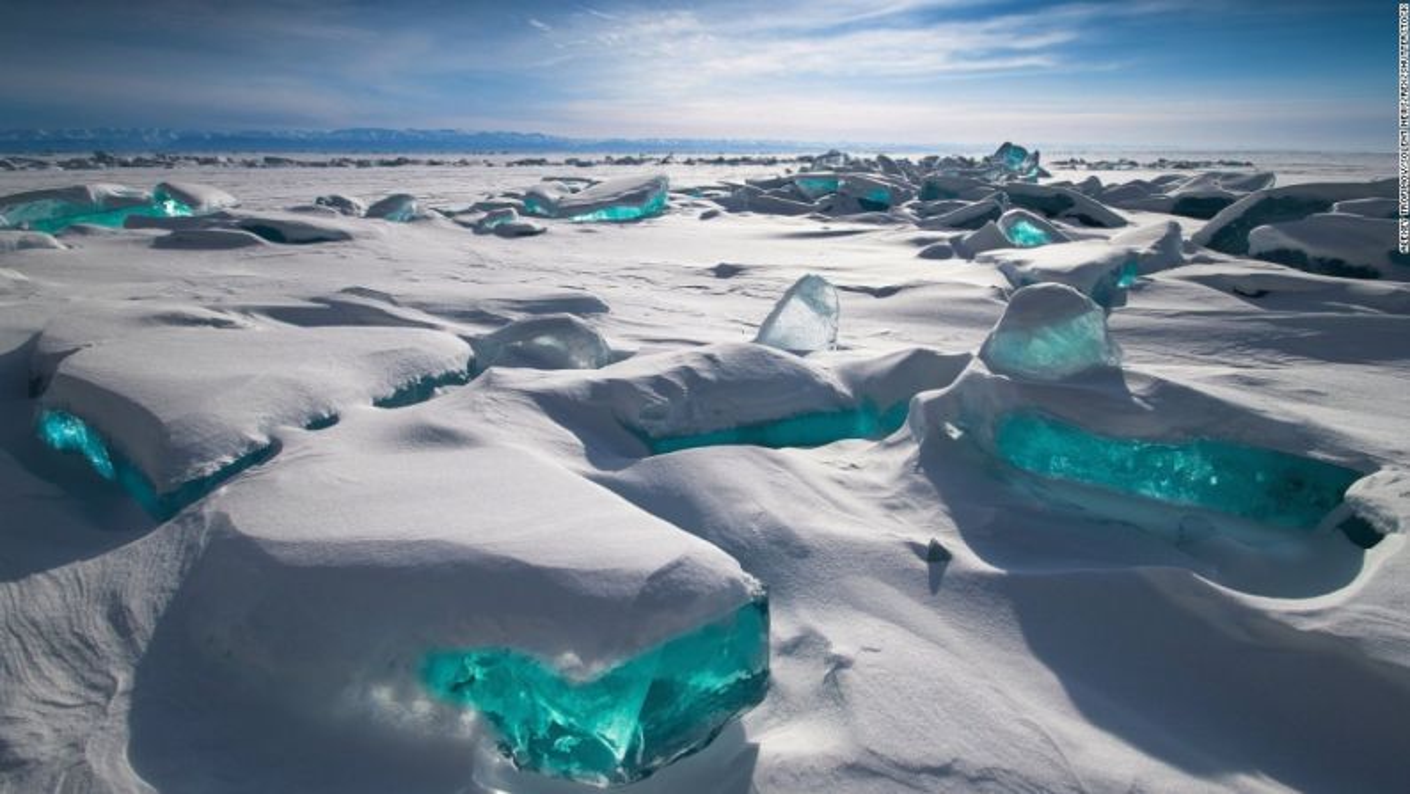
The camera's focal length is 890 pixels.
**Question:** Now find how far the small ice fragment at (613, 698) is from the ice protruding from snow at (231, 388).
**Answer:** approx. 4.5ft

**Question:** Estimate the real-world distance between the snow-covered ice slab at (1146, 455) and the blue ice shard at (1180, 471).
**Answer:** approx. 0.3ft

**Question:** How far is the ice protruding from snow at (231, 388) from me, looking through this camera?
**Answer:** approx. 7.1ft

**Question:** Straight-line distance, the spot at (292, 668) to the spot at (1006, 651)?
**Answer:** approx. 4.0ft

